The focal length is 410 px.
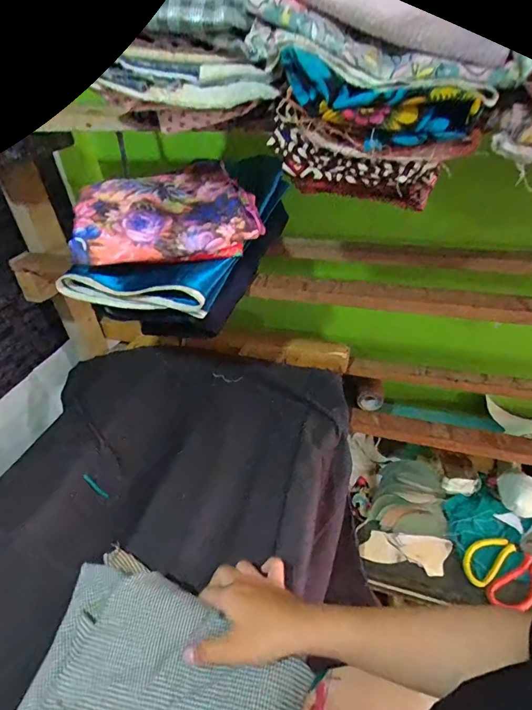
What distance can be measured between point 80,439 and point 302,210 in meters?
0.716

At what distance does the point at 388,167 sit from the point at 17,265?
2.022 ft

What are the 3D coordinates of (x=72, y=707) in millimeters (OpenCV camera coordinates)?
(-175, 319, 375)

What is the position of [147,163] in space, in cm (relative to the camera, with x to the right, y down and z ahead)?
(-26.9, -43.4, 94.2)

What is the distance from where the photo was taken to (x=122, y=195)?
22.76 inches

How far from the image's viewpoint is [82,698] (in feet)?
1.245

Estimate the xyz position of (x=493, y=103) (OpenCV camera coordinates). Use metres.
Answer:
(0.188, -0.208, 0.343)

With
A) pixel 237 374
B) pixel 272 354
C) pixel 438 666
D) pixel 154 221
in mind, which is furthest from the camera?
pixel 272 354

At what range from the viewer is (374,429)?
0.671 meters

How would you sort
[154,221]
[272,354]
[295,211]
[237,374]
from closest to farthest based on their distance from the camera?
[154,221]
[237,374]
[272,354]
[295,211]

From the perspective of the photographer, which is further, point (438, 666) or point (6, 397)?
point (6, 397)

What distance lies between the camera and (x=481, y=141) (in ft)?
1.279

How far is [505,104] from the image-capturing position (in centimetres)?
35.6

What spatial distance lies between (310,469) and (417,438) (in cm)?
18.6

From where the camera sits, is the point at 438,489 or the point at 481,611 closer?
the point at 481,611

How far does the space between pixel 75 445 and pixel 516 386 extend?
29.63 inches

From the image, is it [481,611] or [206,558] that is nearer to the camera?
[481,611]

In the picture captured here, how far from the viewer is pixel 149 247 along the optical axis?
525 millimetres

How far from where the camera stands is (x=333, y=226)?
950 mm

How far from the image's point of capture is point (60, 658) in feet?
1.340

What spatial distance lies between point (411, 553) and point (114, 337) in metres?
0.749

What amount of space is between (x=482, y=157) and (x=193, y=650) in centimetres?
55.0

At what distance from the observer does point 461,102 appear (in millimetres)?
334
